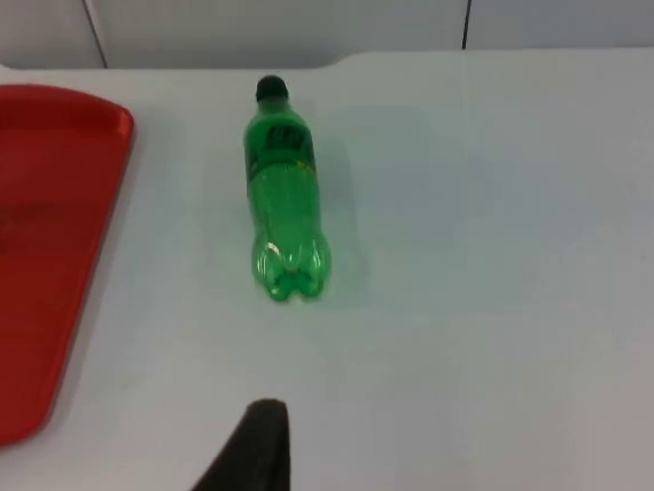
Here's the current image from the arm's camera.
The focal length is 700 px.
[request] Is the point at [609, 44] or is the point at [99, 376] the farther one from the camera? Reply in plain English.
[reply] Probably the point at [609, 44].
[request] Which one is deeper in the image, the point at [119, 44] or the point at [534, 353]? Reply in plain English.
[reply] The point at [119, 44] is more distant.
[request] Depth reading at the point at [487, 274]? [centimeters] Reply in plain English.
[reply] Depth: 55.7 centimeters.
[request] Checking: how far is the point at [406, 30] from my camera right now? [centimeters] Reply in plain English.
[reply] 73.4 centimeters or so.
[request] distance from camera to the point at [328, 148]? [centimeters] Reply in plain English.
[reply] About 66.2 centimeters.
